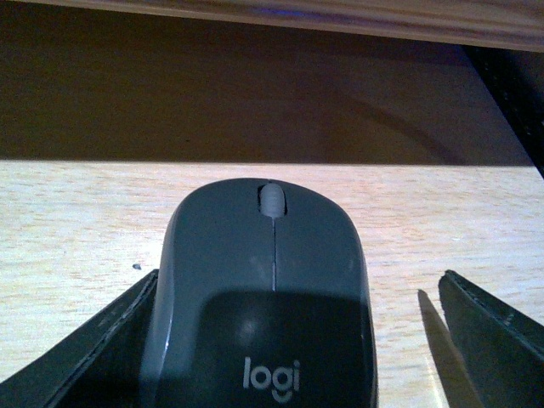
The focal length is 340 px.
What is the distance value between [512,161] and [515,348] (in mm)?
123

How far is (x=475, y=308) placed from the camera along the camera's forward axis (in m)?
0.08

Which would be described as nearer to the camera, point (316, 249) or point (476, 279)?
point (316, 249)

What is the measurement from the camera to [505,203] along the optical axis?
0.15m

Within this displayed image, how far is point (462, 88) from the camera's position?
189 mm

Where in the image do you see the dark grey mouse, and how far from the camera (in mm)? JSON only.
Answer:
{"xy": [263, 290], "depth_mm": 80}

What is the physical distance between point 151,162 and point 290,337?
87 millimetres

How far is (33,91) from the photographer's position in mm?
137

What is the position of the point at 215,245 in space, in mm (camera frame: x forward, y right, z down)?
(86, -14, 9)

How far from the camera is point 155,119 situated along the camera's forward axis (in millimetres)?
140

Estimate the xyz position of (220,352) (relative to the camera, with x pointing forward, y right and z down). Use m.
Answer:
(0.071, -0.011, 0.031)

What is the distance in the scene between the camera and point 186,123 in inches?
5.58

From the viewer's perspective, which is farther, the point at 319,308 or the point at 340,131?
the point at 340,131

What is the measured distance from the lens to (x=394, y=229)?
130 mm

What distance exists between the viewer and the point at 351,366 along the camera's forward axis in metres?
0.07

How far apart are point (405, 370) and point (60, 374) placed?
0.09 m

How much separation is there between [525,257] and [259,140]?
0.12 metres

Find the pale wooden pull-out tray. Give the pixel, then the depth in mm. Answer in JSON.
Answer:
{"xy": [76, 212], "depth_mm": 113}

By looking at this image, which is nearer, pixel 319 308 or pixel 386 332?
pixel 319 308
